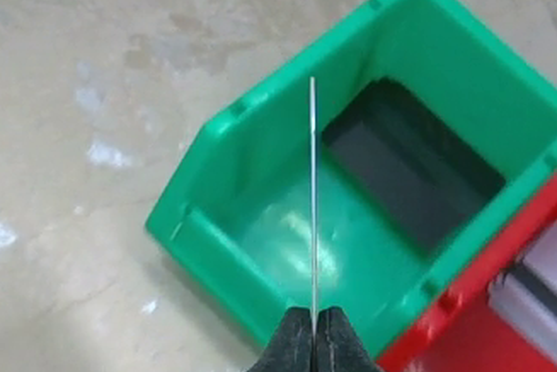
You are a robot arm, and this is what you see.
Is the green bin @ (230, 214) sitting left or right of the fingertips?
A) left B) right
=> A)
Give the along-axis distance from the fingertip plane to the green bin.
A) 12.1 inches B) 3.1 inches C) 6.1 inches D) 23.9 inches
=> C)
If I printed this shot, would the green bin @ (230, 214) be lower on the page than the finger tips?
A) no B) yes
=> A)
